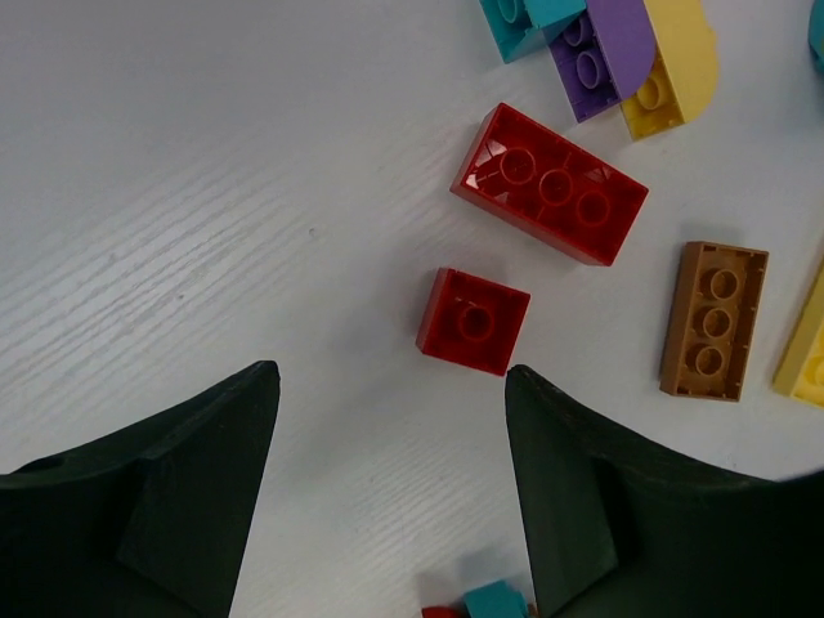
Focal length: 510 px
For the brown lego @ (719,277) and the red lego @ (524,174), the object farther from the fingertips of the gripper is the brown lego.
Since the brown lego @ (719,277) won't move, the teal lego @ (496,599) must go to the right in the image to meet it.
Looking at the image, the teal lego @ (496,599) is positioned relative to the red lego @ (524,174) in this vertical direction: down.
